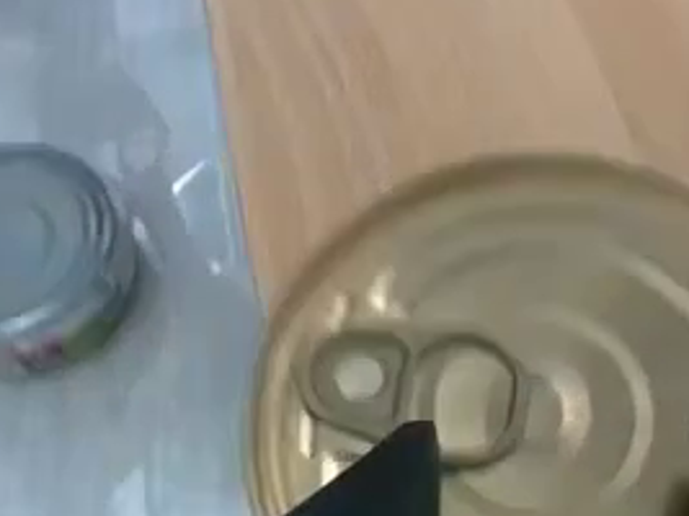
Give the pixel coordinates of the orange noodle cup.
I don't see any orange noodle cup in this image.
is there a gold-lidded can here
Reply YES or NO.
YES
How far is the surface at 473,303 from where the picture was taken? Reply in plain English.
Depth: 13.0 centimeters.
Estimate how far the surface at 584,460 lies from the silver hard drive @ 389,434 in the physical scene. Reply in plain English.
I can't answer that: there isn't a silver hard drive in the photo.
